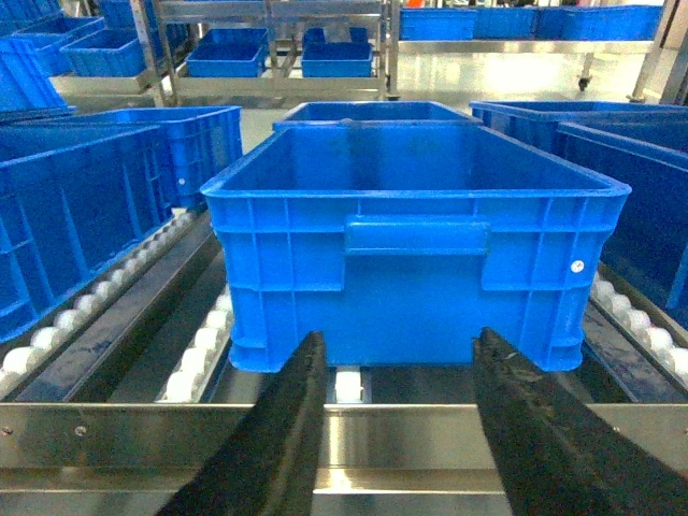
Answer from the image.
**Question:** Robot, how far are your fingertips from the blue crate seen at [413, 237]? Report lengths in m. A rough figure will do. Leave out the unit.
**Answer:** 0.21

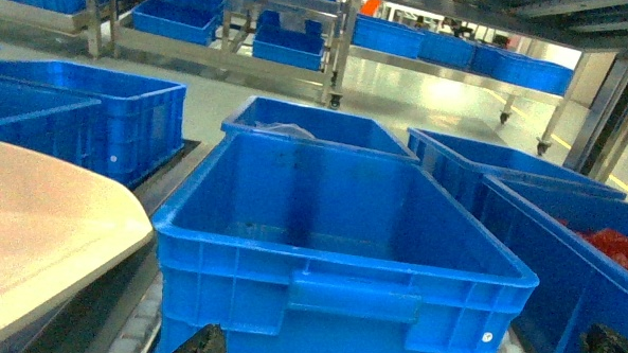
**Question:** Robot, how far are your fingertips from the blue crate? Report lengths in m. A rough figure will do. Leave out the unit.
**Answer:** 0.23

